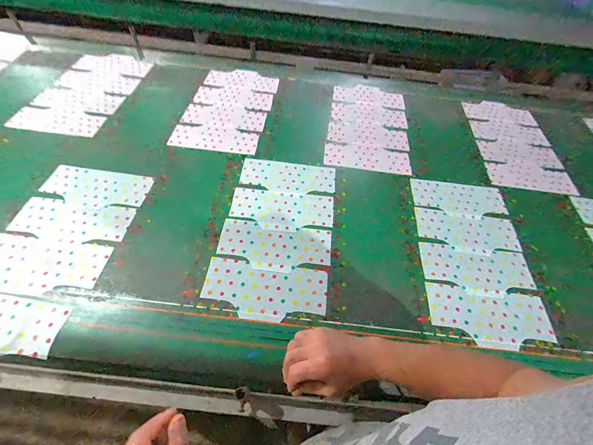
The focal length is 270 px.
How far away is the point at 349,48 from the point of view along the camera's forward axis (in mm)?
1331

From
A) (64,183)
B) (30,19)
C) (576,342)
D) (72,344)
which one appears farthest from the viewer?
(30,19)

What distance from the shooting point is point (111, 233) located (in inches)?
26.99

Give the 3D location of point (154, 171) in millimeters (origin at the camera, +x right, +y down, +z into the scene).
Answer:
(-434, -158, 819)

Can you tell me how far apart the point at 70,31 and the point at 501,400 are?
1998 millimetres

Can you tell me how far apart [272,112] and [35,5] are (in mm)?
1602

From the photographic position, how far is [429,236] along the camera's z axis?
734mm

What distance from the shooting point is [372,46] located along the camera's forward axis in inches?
50.24

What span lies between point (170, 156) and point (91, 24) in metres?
1.148

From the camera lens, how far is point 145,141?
2.927 ft

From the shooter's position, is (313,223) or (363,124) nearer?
(313,223)

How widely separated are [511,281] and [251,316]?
2.170 feet

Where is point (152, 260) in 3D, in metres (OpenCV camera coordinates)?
(-0.353, 0.092, 0.652)

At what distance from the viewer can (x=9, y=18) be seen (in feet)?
4.376

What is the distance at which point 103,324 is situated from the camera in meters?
0.563

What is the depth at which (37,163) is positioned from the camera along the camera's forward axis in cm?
80.4

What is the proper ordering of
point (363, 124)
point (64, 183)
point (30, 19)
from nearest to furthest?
point (64, 183) → point (363, 124) → point (30, 19)

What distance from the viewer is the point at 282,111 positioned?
3.346 ft

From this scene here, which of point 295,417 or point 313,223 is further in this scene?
point 313,223

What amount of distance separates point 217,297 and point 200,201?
287mm

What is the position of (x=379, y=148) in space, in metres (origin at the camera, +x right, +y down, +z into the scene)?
(0.290, -0.260, 0.935)

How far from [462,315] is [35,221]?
109.4cm
